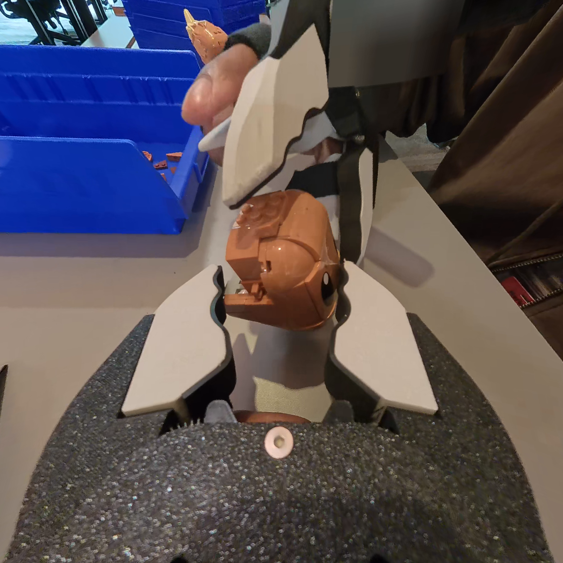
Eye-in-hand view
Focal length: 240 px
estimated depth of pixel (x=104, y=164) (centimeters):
17.5
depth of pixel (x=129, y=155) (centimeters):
16.9
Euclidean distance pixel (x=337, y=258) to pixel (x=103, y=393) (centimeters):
11.3
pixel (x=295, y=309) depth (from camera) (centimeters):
11.1
